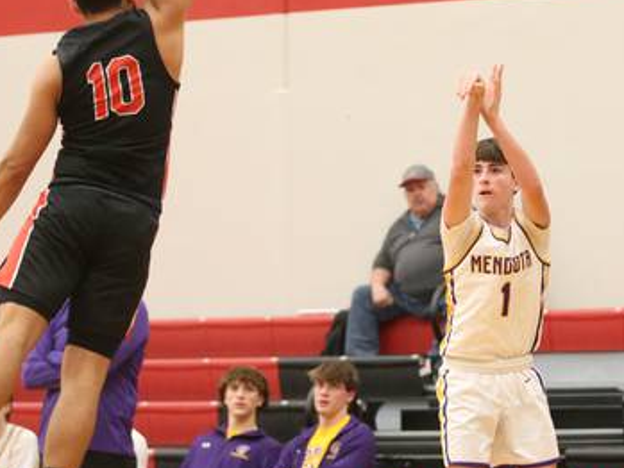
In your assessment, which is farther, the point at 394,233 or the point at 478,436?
the point at 394,233

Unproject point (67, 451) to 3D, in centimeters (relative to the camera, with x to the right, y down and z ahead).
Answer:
(-69, 62, 975)

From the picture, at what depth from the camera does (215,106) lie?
75.7 ft

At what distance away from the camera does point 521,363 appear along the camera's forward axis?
11.7 meters

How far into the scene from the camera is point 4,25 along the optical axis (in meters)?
24.1

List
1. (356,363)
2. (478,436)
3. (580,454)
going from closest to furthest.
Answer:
(478,436) < (580,454) < (356,363)

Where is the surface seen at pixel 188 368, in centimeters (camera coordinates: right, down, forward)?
(-71, 78, 1989)

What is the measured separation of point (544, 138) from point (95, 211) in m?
12.4

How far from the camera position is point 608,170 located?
2130cm

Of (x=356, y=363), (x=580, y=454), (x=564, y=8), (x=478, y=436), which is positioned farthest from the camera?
(x=564, y=8)

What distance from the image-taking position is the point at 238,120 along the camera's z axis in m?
23.0

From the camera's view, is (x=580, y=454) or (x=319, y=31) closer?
(x=580, y=454)

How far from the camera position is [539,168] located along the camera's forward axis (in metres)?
21.4

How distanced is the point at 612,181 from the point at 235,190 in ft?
9.57

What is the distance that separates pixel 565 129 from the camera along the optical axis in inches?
844

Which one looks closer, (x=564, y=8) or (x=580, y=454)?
(x=580, y=454)

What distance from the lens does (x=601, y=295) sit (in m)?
21.2

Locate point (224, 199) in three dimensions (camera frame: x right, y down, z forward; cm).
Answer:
(-59, -23, 2300)

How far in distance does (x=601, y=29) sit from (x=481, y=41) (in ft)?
2.90

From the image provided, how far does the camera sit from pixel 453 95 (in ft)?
71.7

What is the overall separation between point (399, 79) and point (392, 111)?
22 centimetres

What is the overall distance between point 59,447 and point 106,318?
0.49m

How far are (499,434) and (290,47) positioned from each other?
1125cm
